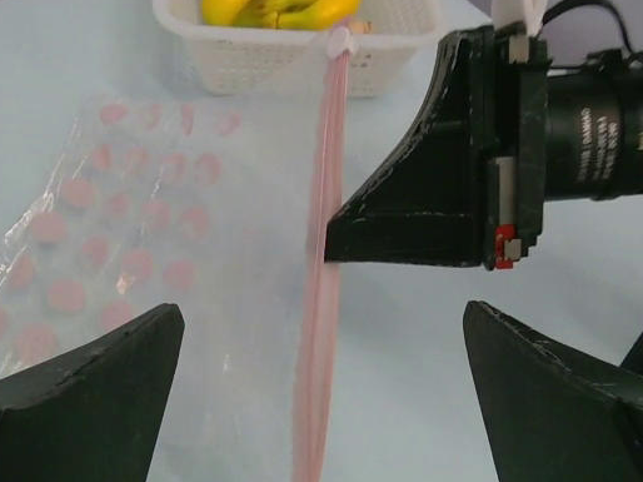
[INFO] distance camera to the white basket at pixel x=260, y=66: 0.463 metres
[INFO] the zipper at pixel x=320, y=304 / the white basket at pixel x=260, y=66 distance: 0.293 metres
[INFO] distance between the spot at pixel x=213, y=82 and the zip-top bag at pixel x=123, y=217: 0.162 metres
